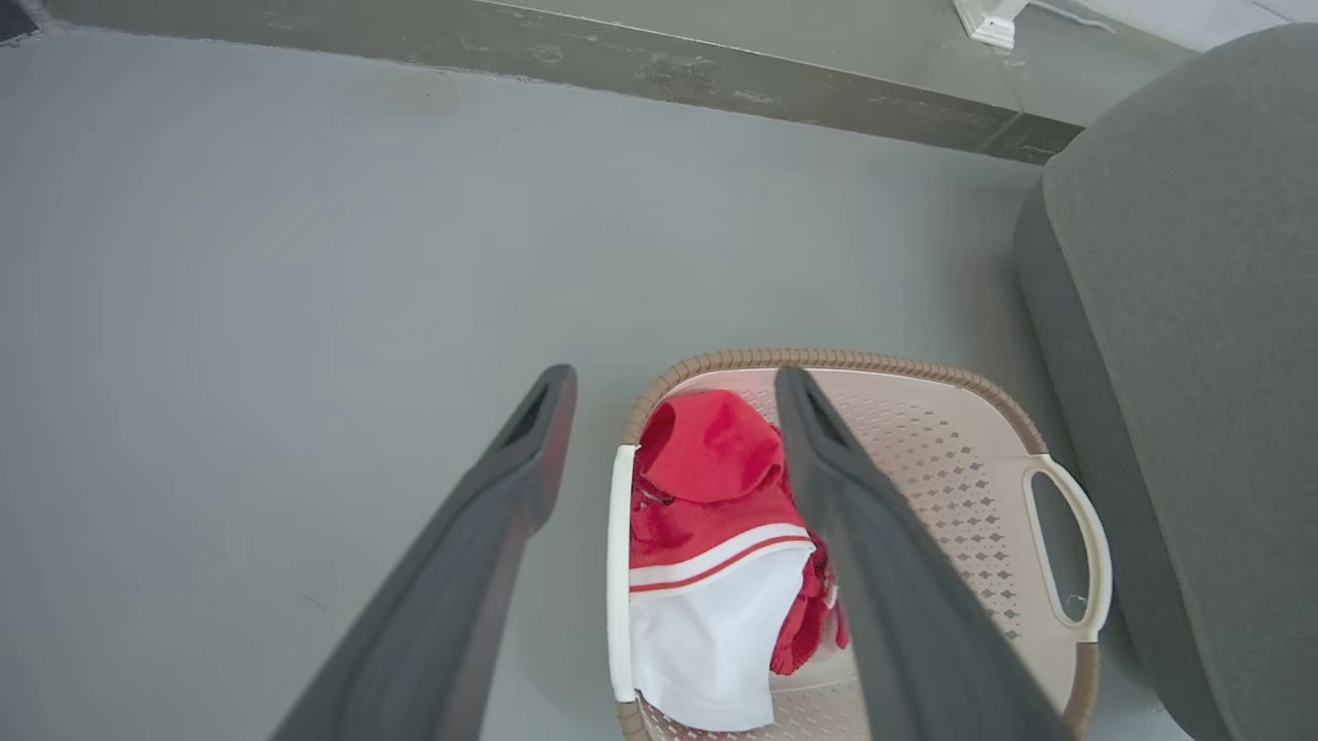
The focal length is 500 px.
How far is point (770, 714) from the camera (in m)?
0.295
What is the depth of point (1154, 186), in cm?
38.8
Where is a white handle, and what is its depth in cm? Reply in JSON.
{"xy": [620, 490], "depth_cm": 24.1}
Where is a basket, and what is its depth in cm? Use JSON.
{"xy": [944, 430], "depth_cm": 36.8}
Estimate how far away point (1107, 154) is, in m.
0.428
